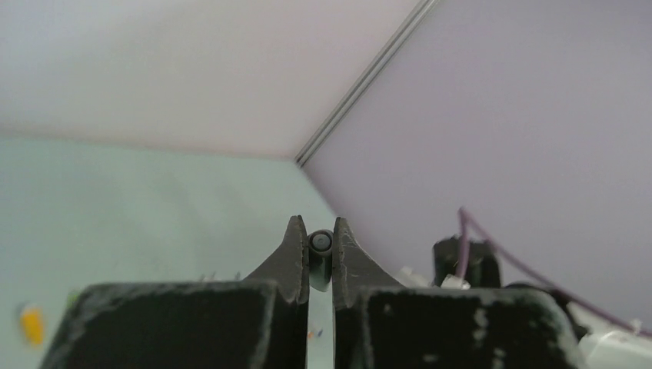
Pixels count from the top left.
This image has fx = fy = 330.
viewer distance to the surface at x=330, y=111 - 94.9 cm
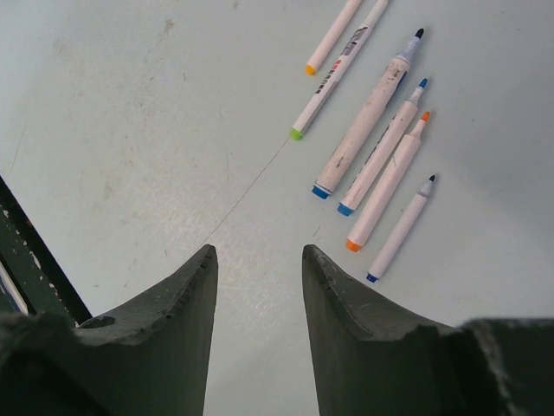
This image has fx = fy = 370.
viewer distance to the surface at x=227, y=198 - 32.5 cm
